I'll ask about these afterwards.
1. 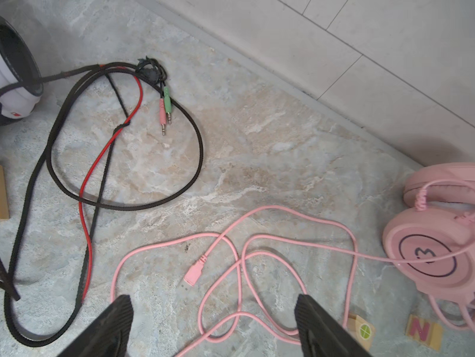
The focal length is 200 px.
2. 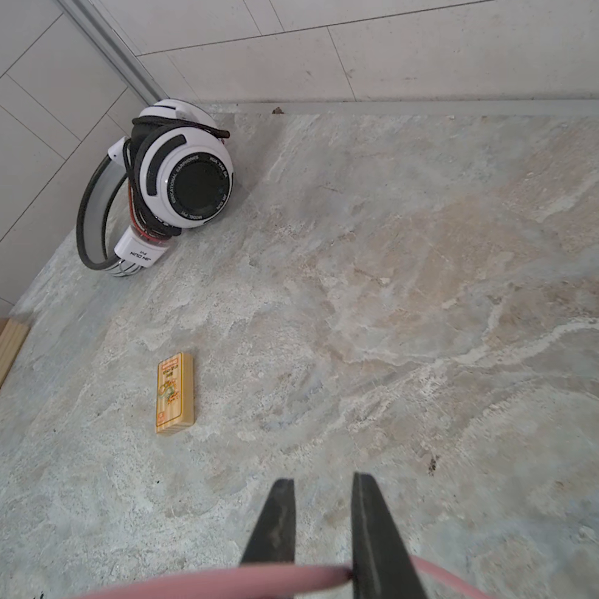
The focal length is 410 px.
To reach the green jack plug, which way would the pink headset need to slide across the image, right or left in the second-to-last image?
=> left
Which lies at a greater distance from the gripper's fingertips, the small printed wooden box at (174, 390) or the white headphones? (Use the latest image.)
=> the white headphones
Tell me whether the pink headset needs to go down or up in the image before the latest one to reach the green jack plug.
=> up
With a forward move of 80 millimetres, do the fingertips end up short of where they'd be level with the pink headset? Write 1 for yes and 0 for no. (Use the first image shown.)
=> 1
